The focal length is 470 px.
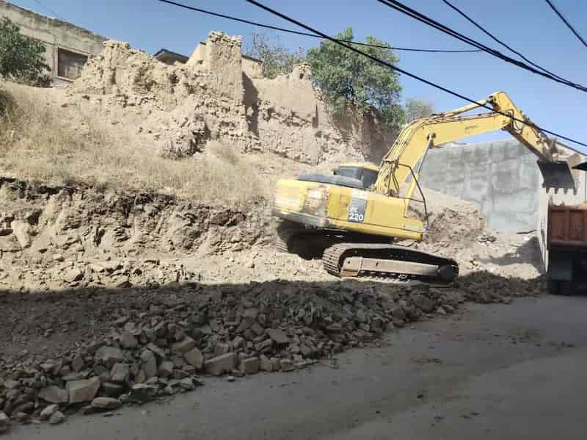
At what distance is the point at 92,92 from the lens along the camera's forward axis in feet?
46.6

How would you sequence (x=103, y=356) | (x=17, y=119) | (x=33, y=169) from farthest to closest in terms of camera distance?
(x=17, y=119)
(x=33, y=169)
(x=103, y=356)

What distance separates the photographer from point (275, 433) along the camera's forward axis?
351 cm

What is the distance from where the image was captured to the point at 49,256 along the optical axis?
316 inches

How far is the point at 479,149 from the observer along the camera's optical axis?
1831 cm

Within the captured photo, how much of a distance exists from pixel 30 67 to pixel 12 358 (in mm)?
15515

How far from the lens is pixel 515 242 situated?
53.2ft

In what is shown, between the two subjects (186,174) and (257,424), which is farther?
(186,174)

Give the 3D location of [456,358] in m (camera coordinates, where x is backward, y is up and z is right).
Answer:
(-5.52, -1.63, 1.93)

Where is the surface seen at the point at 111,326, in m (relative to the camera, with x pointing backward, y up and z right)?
(-5.34, -1.22, -2.08)

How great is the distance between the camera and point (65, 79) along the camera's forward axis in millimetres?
23297

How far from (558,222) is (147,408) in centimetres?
1025

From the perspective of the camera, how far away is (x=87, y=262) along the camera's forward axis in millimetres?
8109

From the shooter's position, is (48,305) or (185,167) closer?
(48,305)

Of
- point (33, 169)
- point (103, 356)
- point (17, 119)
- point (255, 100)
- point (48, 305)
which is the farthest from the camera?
point (255, 100)

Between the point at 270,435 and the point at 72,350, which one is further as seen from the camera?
the point at 72,350

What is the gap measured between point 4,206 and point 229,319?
5.34 m

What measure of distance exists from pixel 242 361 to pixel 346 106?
56.6 ft

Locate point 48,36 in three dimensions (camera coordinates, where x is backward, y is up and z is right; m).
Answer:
(-23.42, 9.23, -12.31)

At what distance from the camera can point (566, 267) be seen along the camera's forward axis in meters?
10.8

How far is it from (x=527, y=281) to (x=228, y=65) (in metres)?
11.5

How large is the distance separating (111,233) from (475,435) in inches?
304

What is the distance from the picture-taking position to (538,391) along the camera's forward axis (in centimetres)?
421
